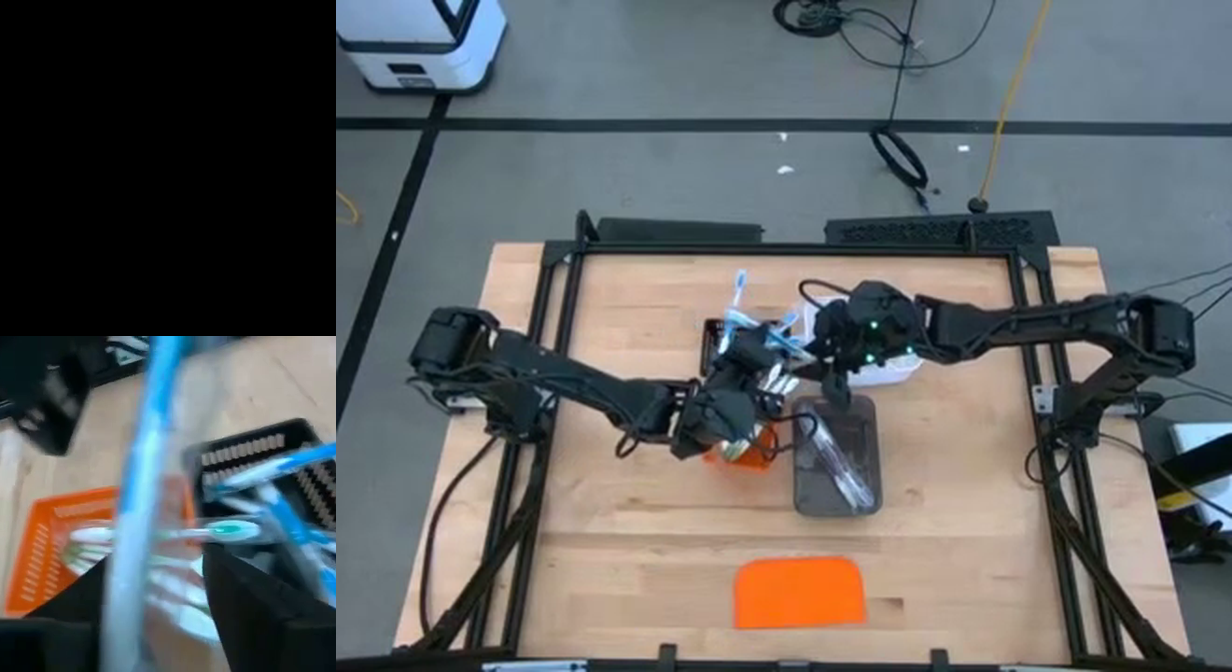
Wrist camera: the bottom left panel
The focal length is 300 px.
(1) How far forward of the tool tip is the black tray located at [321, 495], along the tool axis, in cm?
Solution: 13.6
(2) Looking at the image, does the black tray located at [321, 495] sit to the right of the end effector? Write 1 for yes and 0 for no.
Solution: 1
